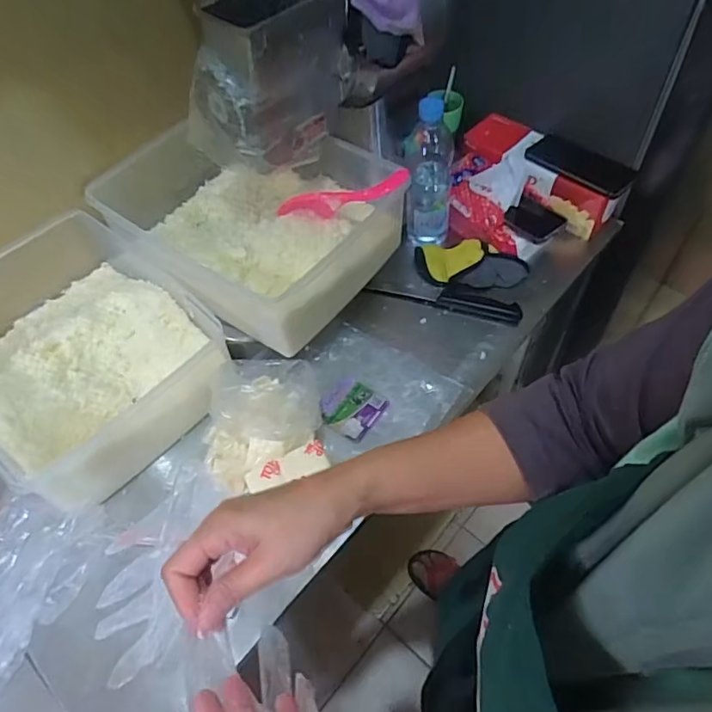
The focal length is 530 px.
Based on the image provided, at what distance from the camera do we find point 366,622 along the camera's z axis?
1205 millimetres

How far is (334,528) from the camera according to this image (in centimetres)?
35.3

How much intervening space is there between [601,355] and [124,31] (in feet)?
2.672

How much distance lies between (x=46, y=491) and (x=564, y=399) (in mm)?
531

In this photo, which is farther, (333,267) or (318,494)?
(333,267)

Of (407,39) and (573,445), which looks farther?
(407,39)

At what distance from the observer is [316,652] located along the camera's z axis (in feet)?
3.829

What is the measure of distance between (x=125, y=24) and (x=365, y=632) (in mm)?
1220

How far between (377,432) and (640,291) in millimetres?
1180

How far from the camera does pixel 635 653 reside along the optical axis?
0.736 feet

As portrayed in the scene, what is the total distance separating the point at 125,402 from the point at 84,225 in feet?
0.940

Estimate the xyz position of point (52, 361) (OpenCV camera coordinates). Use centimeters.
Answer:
(-41.4, 0.8, 72.4)

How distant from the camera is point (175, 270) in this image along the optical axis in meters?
0.684

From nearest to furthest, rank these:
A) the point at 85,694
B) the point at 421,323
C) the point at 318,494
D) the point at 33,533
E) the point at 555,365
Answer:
the point at 318,494, the point at 85,694, the point at 33,533, the point at 421,323, the point at 555,365

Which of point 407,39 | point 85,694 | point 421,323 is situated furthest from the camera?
point 421,323

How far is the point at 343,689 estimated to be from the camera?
114.7 centimetres

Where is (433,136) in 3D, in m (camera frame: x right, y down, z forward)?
(0.108, -0.304, 0.736)

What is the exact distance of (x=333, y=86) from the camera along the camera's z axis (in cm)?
70.1

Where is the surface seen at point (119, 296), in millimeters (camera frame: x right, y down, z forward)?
(-350, -88, 786)

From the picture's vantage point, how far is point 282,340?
26.15 inches

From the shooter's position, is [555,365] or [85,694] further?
[555,365]

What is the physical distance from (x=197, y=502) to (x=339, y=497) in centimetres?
28.7

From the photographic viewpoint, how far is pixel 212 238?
2.483ft
